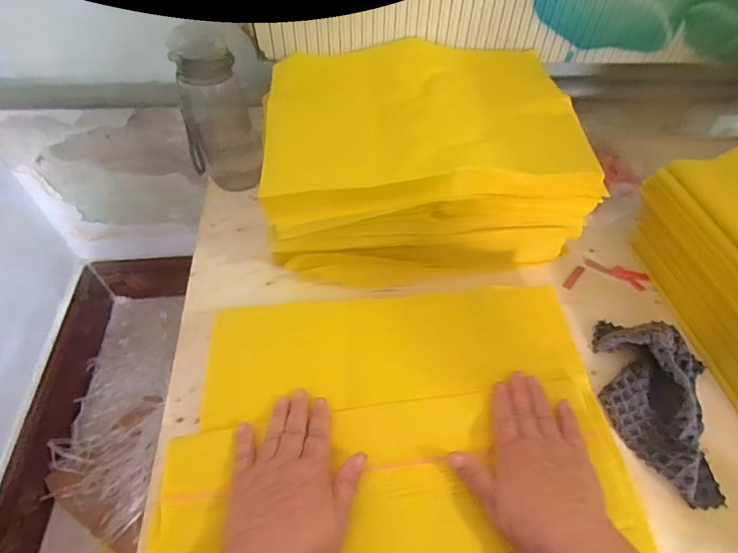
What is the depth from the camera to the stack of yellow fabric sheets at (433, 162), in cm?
53.8
